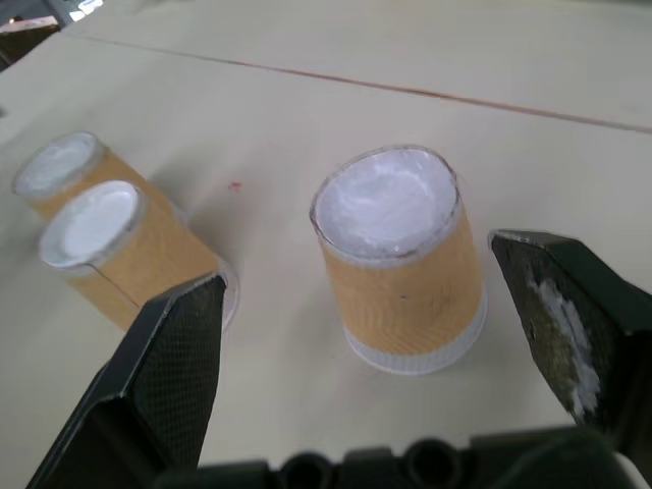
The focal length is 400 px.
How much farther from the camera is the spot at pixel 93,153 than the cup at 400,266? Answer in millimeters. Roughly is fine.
87

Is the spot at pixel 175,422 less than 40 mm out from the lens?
nope

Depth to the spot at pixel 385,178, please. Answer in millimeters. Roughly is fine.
153

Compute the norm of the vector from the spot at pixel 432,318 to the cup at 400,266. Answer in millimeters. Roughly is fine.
32

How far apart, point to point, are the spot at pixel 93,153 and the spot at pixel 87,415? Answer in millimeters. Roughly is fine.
205

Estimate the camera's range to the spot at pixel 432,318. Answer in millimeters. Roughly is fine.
154

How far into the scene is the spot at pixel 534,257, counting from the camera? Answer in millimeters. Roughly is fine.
79

